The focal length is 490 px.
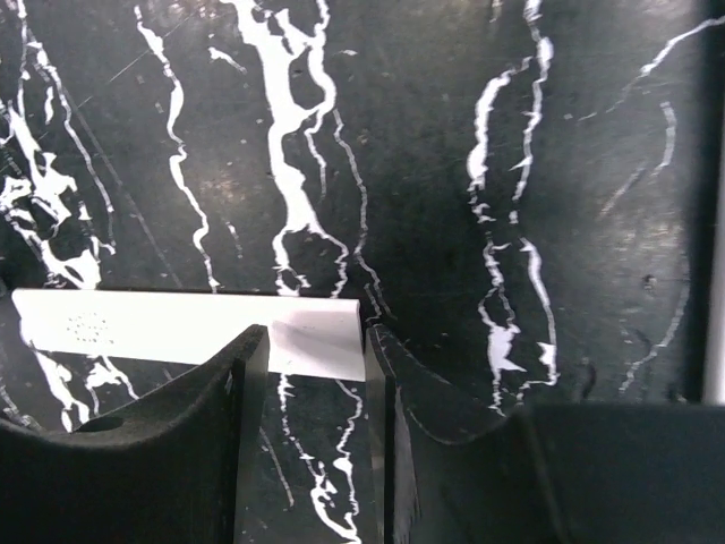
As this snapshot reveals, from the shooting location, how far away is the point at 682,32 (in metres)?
0.099

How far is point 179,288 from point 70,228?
48 mm

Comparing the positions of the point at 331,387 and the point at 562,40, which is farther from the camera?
the point at 331,387

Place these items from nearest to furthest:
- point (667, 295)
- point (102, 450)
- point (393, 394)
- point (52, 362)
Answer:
point (102, 450)
point (393, 394)
point (667, 295)
point (52, 362)

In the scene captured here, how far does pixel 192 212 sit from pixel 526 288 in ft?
0.338

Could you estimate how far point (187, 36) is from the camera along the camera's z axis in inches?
5.15

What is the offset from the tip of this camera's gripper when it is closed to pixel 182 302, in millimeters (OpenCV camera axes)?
(-49, -9, 22)

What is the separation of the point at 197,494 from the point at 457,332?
8.8 centimetres

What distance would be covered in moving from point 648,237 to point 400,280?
6.2cm

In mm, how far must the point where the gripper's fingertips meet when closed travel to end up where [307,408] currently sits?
40

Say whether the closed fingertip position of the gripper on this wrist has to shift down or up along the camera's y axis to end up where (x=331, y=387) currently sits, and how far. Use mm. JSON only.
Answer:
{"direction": "down", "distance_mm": 20}

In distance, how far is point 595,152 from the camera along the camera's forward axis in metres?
0.113

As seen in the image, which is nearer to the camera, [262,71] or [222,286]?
[262,71]

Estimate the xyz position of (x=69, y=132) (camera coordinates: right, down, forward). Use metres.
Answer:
(-0.096, -0.046, 0.156)

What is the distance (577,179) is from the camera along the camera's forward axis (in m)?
0.116

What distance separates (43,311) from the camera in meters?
0.199

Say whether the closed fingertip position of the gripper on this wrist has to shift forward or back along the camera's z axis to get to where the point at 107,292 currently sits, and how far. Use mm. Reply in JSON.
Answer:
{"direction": "forward", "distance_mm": 33}

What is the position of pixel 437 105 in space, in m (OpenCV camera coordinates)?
(0.018, -0.040, 0.119)

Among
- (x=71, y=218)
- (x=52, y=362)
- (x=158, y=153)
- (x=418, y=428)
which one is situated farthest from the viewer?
(x=52, y=362)

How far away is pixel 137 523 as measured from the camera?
0.057 m

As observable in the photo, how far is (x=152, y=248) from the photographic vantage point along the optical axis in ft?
0.547

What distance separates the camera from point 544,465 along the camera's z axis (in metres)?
0.035

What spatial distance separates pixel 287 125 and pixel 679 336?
11.4 centimetres

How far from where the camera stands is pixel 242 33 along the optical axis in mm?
126

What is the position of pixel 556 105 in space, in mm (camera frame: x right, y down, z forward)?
(43, -37, 111)

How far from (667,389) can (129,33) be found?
0.176 m

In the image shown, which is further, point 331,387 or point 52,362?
point 52,362
